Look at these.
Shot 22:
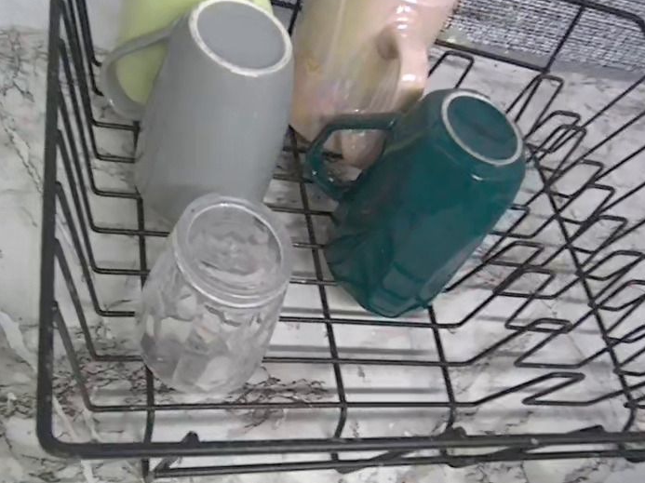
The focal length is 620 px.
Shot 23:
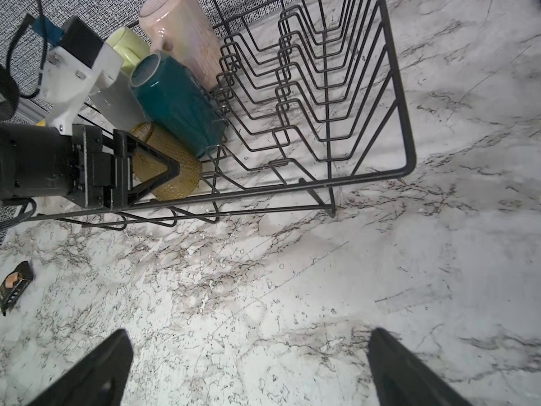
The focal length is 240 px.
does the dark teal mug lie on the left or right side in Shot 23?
left
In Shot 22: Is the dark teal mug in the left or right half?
right
